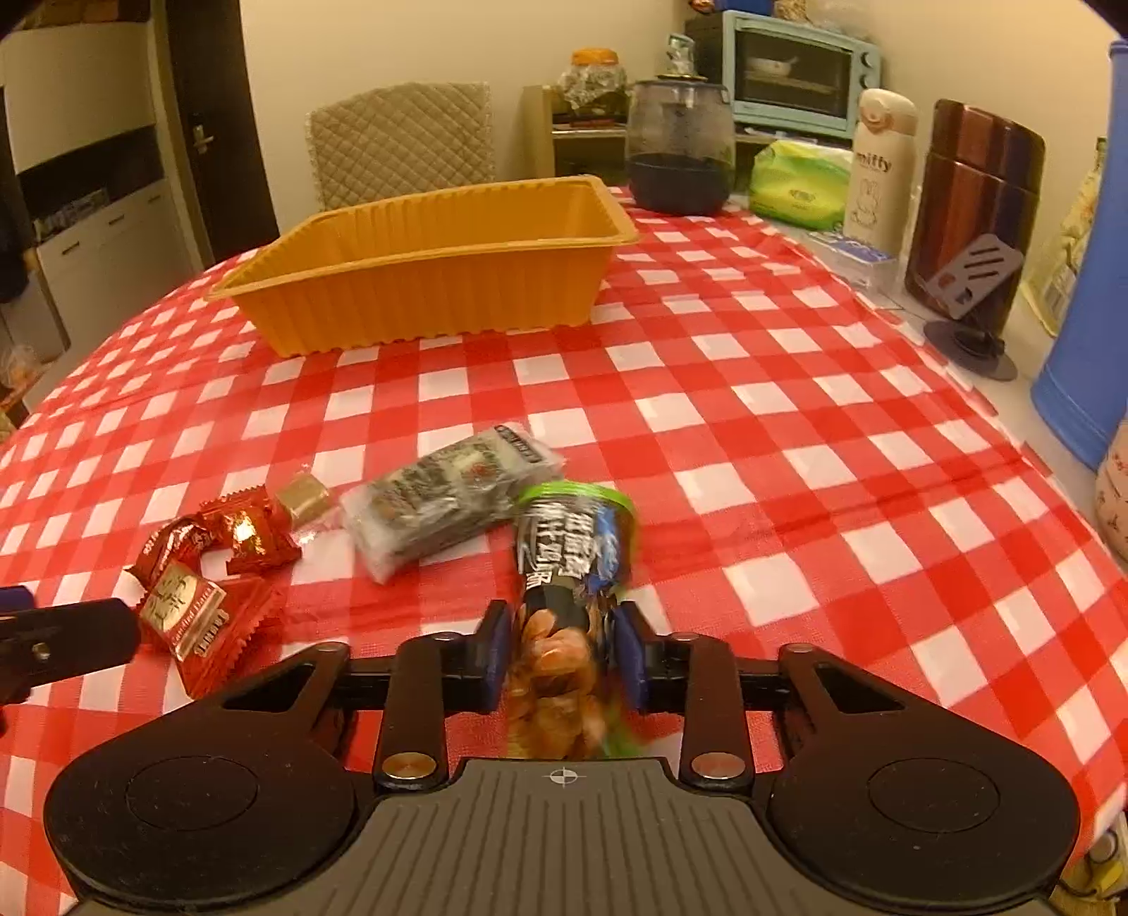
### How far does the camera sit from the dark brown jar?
about 29 cm

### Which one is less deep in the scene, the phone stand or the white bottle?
the phone stand

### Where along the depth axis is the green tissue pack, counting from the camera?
about 50 cm

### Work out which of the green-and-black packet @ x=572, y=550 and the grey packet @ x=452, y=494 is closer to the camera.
the green-and-black packet

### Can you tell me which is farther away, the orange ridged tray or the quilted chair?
the quilted chair

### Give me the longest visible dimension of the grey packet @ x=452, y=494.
about 8 cm

